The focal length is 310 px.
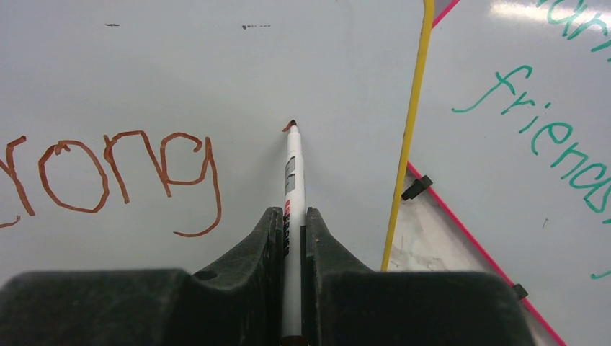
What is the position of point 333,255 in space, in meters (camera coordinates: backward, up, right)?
(-0.087, -0.022, 0.007)

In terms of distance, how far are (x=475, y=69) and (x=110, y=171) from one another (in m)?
0.345

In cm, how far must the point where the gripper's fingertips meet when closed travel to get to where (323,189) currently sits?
7.9

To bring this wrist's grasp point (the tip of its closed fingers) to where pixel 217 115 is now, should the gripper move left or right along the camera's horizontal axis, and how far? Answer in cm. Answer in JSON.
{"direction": "left", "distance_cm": 4.8}

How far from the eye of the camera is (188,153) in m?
0.190

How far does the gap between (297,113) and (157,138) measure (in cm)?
8.4

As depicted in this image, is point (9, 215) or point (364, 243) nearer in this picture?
point (9, 215)

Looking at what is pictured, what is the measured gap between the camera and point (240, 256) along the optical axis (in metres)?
0.088

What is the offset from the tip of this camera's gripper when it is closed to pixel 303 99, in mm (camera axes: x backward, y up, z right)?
(-40, 64, 3)

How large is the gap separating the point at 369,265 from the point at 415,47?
0.184 m

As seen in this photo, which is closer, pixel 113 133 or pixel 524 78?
pixel 113 133

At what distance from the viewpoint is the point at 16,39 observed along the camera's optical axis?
0.143 m

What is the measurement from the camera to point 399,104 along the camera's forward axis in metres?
0.204

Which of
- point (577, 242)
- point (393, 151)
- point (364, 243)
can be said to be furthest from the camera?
point (577, 242)

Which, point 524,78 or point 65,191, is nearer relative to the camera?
point 65,191

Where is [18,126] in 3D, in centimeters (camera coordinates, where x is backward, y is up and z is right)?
(-16.1, 2.5, -15.1)

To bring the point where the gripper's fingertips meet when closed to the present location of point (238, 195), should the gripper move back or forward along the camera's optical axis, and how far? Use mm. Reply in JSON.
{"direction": "forward", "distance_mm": 63}

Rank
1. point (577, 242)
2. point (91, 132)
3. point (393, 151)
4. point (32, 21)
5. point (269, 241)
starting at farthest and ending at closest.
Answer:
point (577, 242) > point (393, 151) > point (91, 132) > point (32, 21) > point (269, 241)

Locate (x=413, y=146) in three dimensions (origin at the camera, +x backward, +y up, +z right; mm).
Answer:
(-372, 34, 126)

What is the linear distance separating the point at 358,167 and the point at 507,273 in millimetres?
241

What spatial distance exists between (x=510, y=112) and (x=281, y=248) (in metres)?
0.306

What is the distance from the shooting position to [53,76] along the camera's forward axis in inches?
6.06

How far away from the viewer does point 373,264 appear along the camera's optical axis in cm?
28.1

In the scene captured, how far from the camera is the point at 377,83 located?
0.634 ft

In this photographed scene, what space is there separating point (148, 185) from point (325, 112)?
0.120 m

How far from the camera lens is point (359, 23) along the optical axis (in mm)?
173

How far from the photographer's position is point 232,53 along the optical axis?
16.7cm
